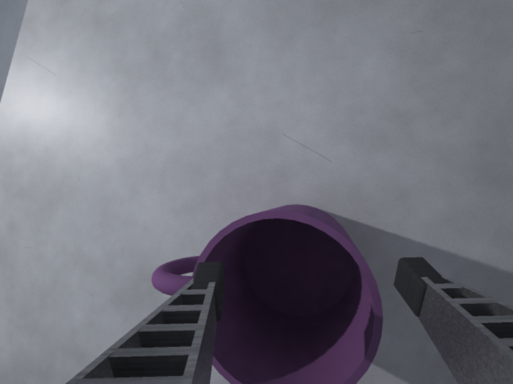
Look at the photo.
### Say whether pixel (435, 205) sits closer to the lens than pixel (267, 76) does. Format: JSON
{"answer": true}

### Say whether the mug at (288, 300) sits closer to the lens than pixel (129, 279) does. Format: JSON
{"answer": true}

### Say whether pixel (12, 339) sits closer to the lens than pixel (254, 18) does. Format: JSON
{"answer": false}

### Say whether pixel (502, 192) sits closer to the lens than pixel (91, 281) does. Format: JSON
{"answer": true}

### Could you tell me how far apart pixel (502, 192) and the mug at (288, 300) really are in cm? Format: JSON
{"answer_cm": 14.3}

